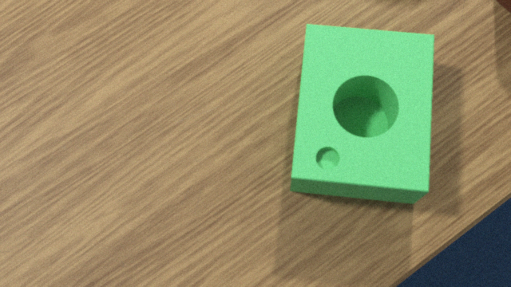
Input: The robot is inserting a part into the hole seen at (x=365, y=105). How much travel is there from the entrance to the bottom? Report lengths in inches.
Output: 1 inch
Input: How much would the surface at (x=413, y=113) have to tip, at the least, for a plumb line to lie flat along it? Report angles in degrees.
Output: 90°
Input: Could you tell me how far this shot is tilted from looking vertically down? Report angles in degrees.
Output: 16°
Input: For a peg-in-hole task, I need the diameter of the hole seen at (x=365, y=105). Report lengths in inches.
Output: 1 inch
